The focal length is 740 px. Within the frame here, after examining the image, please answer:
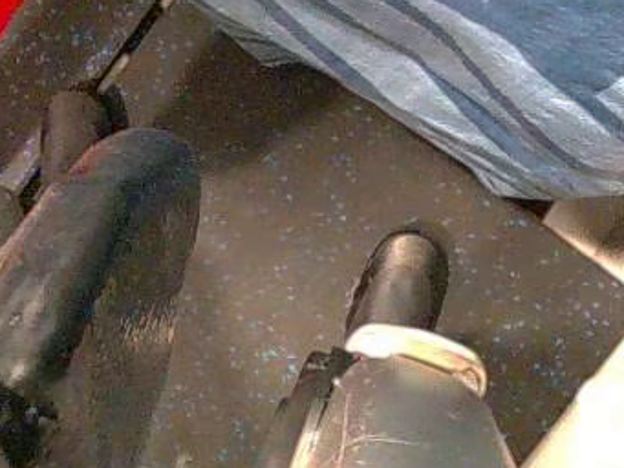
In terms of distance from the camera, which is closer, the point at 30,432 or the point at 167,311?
the point at 30,432

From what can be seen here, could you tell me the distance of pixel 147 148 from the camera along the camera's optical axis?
0.280 feet

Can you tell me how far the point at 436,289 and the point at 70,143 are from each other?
33.3 centimetres

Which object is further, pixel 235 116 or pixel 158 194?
pixel 235 116

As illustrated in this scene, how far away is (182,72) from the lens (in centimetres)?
64.9

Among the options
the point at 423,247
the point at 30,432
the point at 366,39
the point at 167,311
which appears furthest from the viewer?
the point at 423,247

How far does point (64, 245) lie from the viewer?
67 mm

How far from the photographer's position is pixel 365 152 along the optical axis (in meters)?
0.634

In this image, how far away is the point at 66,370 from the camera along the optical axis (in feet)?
0.204

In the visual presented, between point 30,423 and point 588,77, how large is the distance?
0.700 ft

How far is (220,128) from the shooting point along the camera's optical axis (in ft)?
2.132

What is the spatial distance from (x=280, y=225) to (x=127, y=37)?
0.715ft

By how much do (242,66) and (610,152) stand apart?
0.415m

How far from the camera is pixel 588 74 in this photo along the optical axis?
230mm

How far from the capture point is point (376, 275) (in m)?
0.626

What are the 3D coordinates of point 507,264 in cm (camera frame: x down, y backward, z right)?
(2.5, -63.3, 16.7)

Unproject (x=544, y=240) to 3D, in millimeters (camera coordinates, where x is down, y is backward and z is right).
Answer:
(5, -627, 197)

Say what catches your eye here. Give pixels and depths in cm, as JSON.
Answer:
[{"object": "dark speckled floor", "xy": [279, 169], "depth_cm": 64.7}]
